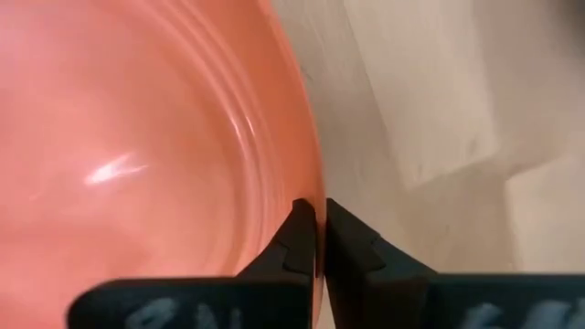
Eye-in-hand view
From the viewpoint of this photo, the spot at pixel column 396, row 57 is 12.7 centimeters away.
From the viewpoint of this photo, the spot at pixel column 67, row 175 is 13.4 centimeters away.
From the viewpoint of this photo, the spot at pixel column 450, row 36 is 12.5 centimeters away.
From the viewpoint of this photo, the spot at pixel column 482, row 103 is 13.6 centimeters away.
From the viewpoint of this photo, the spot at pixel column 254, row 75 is 12.3 centimeters away.
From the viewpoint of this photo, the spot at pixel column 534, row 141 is 14.4 centimeters away.
